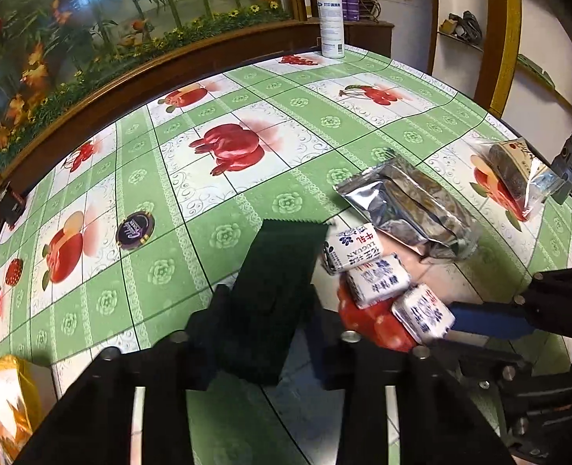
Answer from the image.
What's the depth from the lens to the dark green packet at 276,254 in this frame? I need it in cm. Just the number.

12.5

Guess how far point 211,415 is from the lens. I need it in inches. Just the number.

3.7

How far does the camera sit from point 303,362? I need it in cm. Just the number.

11.0

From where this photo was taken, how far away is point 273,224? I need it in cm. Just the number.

13.8

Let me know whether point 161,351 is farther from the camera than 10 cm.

No.

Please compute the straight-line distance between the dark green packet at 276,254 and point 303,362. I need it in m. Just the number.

0.059

